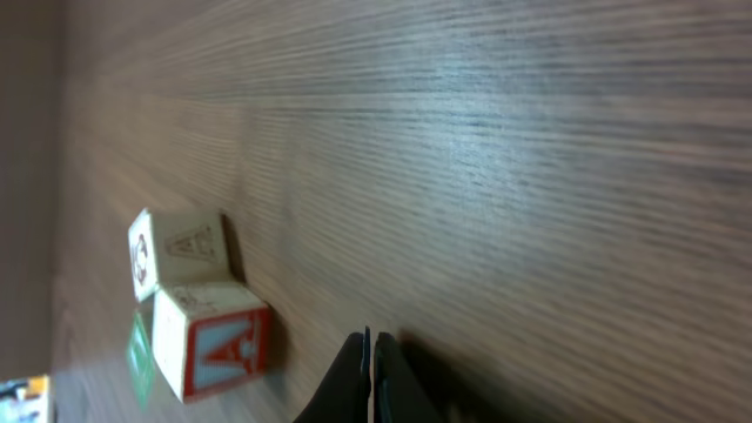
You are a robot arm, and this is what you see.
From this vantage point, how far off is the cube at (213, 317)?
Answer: 12.0 centimeters
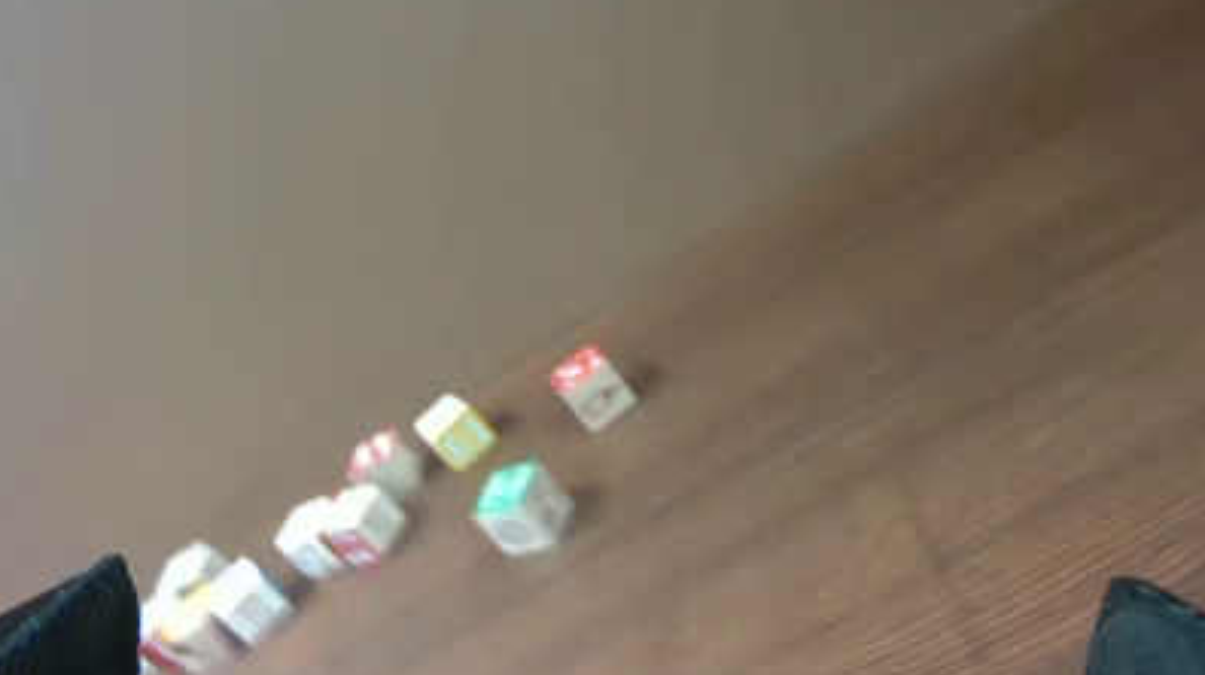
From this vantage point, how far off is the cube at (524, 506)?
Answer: 45.0 centimeters
